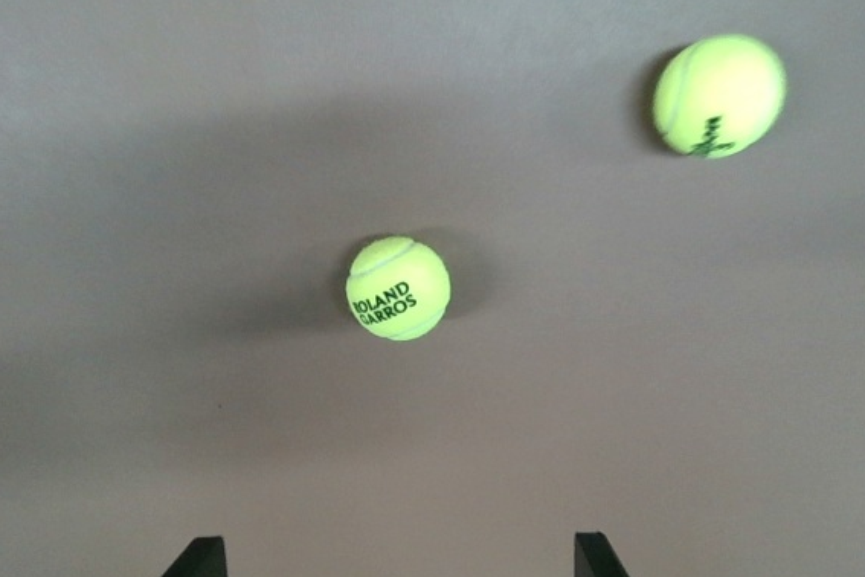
How much is the width of the ball located at (719,96)?
Answer: It's about 0.070 metres across.
What's the depth of the ball located at (719,96) in this frame?
Answer: Its depth is about 0.322 metres.
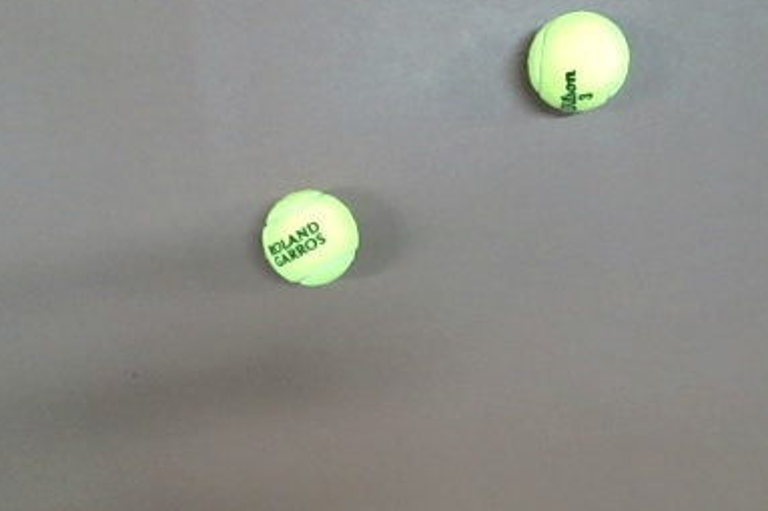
What's the depth of the ball located at (578,59) in this frame?
Answer: Its depth is about 0.514 metres.
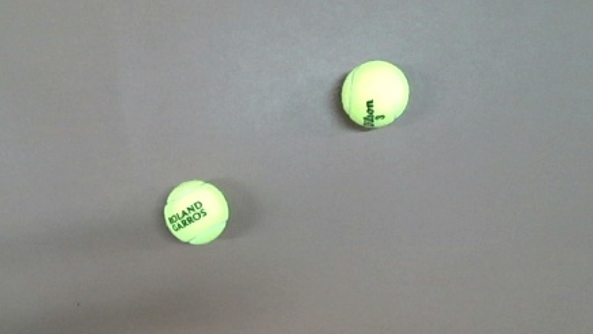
What's the depth of the ball located at (377,84) in this frame?
Answer: Its depth is about 0.521 metres.
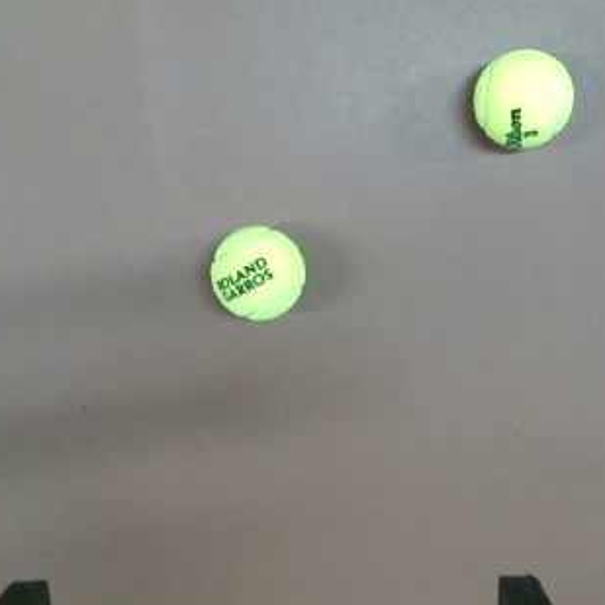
What's the depth of the ball located at (523,94) in this frame?
Answer: Its depth is about 0.506 metres.
